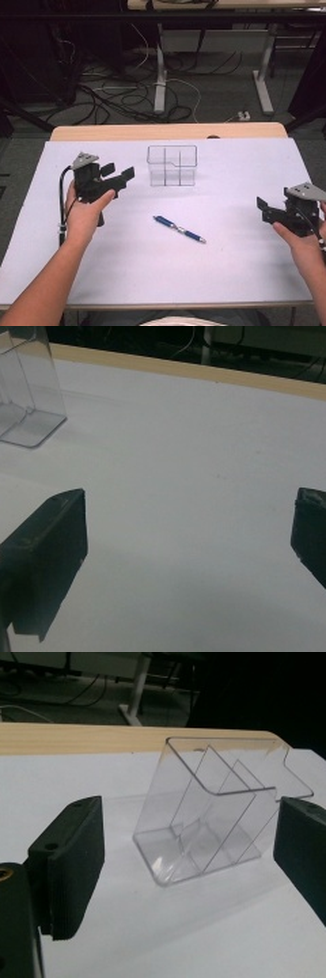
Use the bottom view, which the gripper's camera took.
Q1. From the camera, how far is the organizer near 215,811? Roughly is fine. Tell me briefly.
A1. Maybe 8 in.

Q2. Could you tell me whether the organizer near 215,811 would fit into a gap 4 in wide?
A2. no

